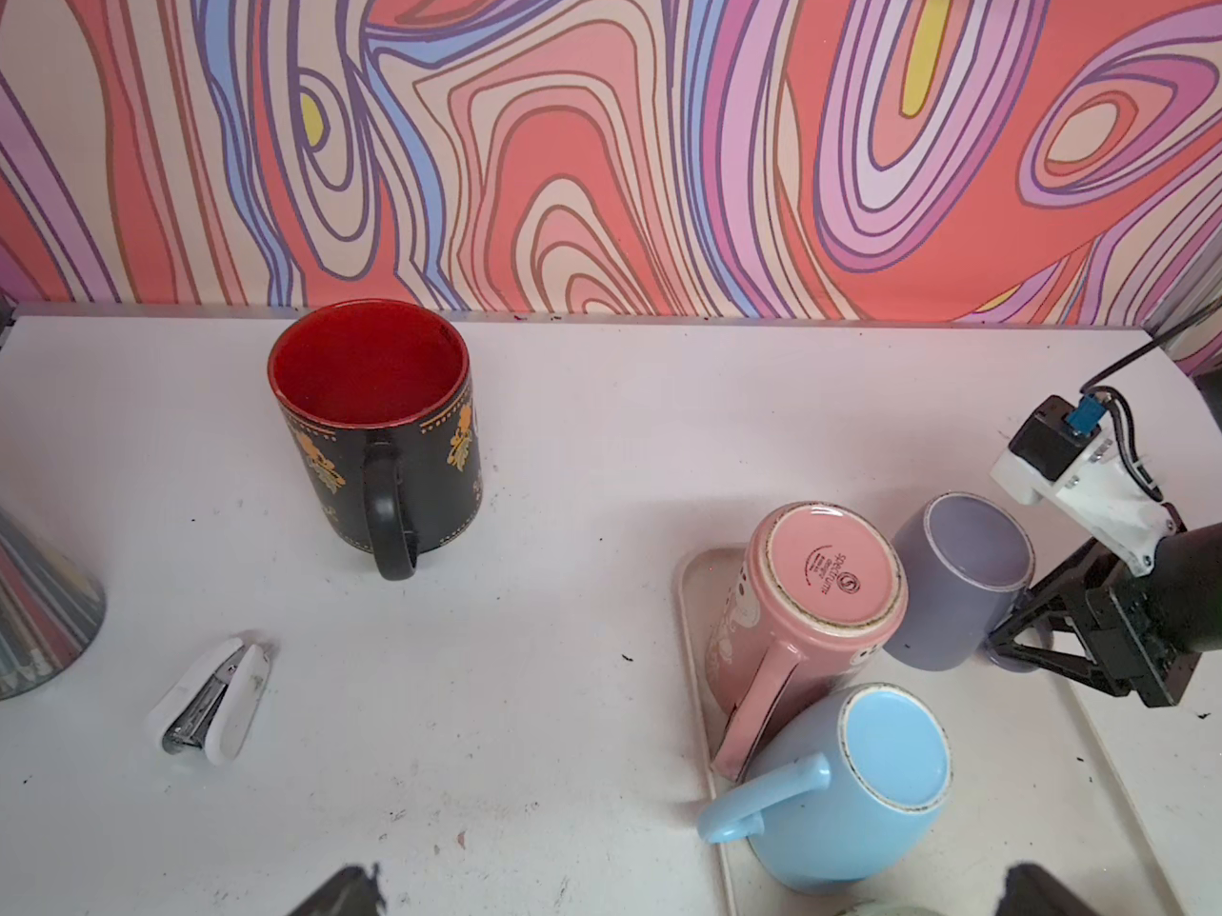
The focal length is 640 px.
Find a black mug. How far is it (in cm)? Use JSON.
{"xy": [368, 365], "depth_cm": 41.1}
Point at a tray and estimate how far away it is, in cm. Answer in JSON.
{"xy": [1034, 797], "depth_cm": 40.4}
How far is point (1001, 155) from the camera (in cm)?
60.7
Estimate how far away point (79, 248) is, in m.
0.49
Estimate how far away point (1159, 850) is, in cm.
40.2
